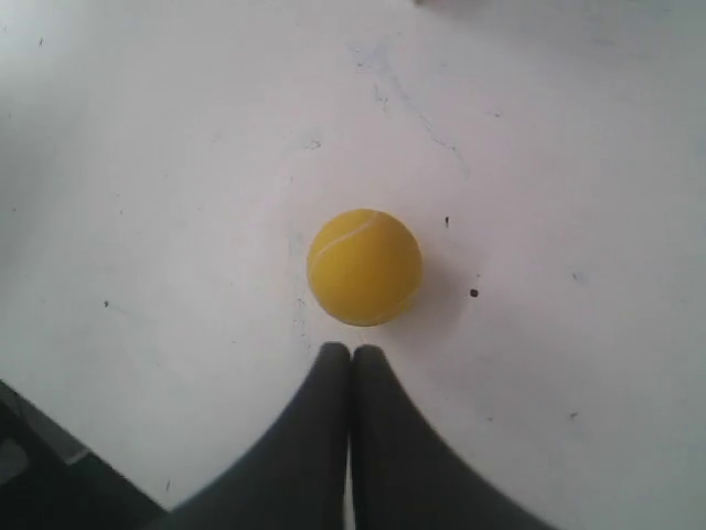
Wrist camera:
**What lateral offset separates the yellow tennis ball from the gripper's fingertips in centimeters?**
Right: 0.8 cm

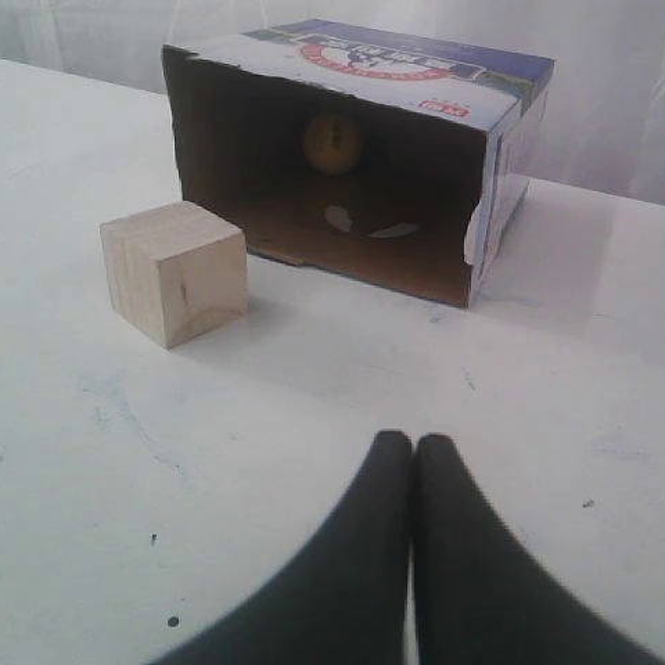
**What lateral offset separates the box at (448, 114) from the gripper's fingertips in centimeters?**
Right: 2.6 cm

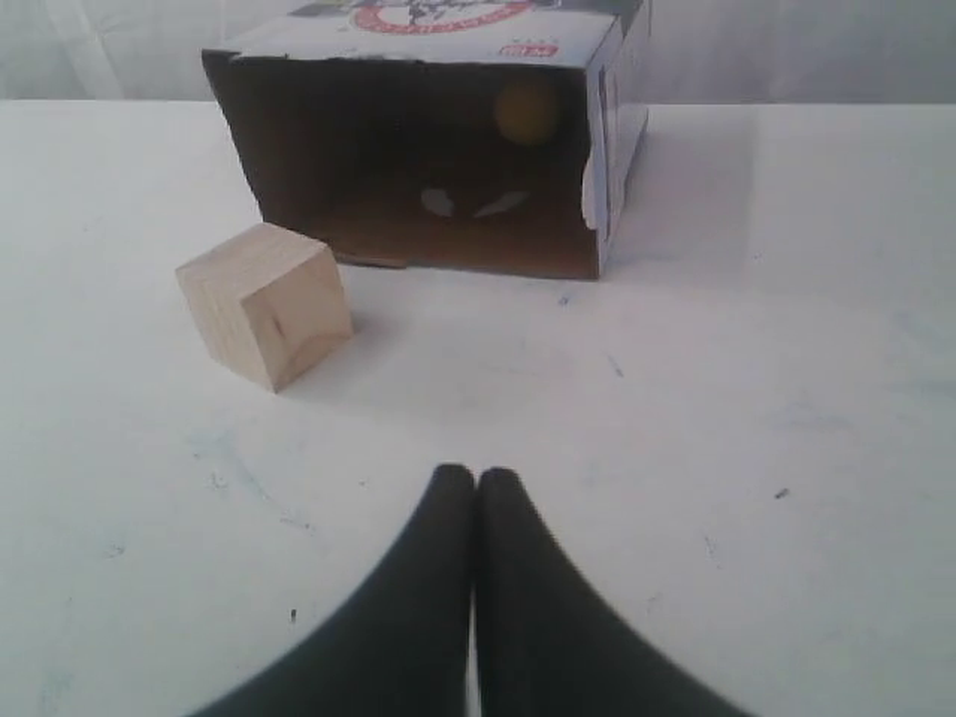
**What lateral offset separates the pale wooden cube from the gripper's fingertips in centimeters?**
Left: 10.5 cm

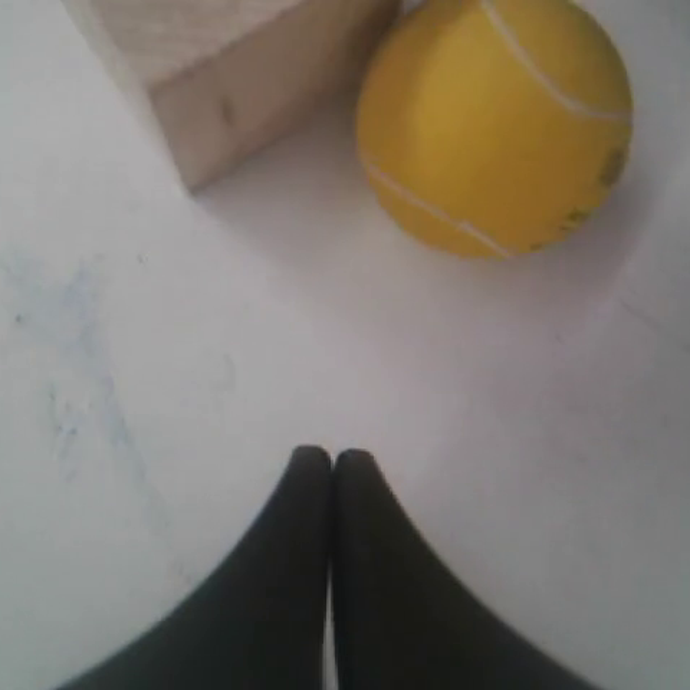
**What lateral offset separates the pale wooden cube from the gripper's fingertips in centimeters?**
Left: 2.0 cm

